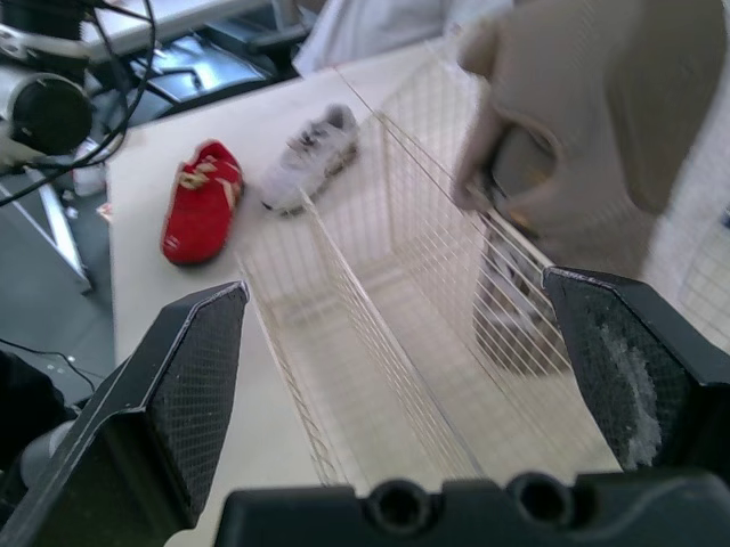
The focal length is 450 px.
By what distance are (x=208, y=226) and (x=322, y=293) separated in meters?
0.145

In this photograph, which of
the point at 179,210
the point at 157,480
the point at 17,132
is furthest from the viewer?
the point at 179,210

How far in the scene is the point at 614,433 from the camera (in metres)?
0.076

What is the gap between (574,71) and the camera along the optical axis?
151mm

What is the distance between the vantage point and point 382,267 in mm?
458

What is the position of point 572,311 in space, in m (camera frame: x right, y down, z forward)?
(0.042, 0.008, 0.092)

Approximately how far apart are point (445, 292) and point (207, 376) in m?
0.365

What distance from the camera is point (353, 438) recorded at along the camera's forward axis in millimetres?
344

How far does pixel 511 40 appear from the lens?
152mm

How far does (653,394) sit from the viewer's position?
0.217 feet

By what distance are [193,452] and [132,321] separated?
0.419m

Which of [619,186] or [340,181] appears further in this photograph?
[340,181]

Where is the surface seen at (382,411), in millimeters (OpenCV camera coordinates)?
(11, 113, 358)

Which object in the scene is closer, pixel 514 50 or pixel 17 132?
pixel 514 50

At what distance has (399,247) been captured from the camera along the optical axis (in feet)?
1.548

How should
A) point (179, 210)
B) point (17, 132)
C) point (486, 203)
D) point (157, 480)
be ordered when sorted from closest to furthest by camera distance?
point (157, 480), point (486, 203), point (17, 132), point (179, 210)

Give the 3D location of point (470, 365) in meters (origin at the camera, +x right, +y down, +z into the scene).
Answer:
(0.087, 0.080, 0.378)

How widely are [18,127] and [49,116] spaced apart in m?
0.022

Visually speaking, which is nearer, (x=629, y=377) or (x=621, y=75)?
(x=629, y=377)

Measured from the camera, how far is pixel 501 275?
10.67 inches

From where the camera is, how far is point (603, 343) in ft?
0.258

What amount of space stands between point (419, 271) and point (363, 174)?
181mm
